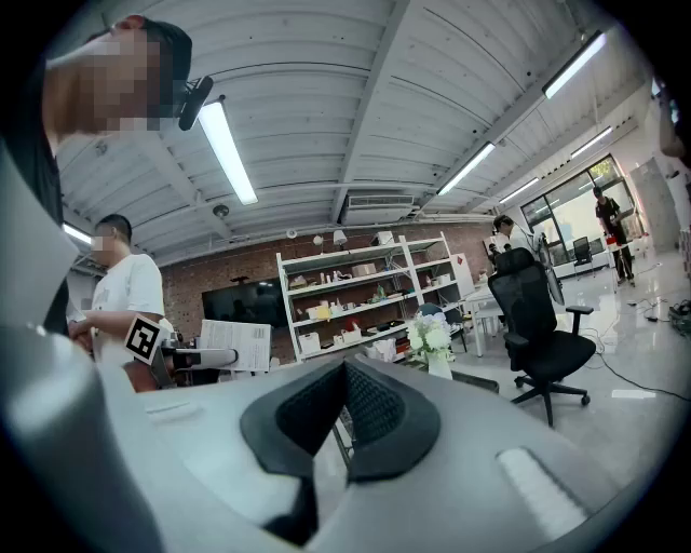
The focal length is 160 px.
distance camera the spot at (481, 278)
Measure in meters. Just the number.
3.64
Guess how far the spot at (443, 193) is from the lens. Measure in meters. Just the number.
2.31
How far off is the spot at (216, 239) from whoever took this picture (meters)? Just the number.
2.51
